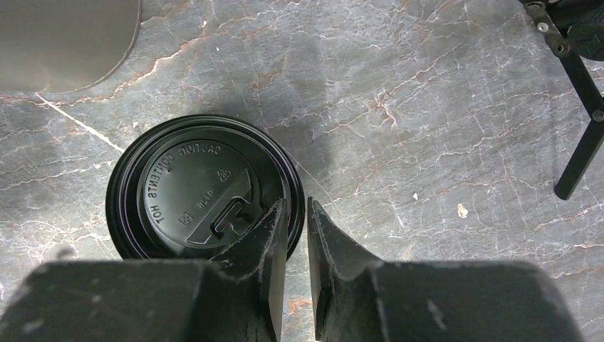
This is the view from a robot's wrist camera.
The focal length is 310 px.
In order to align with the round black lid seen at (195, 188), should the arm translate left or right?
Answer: left
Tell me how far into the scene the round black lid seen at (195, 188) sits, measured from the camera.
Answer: 157 mm
